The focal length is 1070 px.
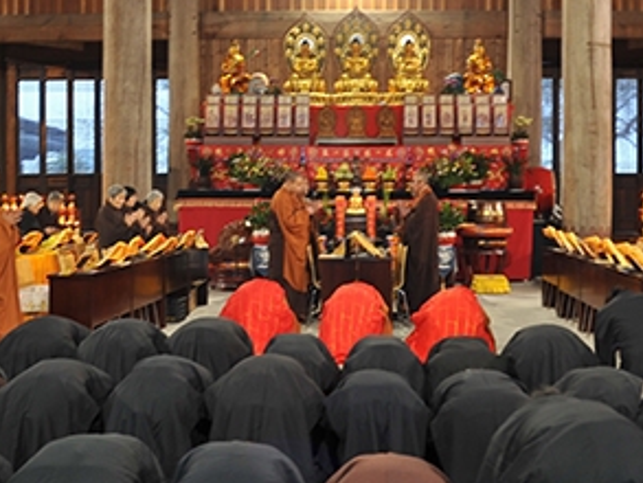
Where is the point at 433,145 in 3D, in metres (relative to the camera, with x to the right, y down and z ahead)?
(1.82, -1.55, 17.37)

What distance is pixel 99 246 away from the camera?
11.9 meters

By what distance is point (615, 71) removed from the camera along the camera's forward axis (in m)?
22.3

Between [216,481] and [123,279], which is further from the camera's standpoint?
[123,279]

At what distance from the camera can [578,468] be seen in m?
2.89

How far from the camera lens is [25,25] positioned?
63.9 ft

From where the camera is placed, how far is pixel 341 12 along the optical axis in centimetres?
1970

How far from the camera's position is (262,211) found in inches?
541

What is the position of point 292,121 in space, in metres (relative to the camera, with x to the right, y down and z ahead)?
(-0.46, -1.95, 17.47)

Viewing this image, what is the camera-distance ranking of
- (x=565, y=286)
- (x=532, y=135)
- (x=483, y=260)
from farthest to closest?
(x=532, y=135), (x=483, y=260), (x=565, y=286)

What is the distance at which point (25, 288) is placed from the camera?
10.1 m

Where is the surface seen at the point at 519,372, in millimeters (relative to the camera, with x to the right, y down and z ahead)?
(951, 629, 5147)

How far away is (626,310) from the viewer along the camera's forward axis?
552 centimetres

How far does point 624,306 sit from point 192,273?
7780 millimetres

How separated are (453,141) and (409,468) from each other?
14375mm

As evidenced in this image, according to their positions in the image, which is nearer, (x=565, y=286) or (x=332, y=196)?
(x=565, y=286)

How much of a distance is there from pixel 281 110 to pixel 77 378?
1343cm

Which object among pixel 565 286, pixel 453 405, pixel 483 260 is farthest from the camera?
pixel 483 260

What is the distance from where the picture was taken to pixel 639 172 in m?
22.0

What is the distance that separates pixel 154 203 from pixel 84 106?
10.3m

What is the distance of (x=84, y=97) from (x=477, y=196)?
1103 centimetres

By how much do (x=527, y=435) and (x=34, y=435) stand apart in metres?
1.94
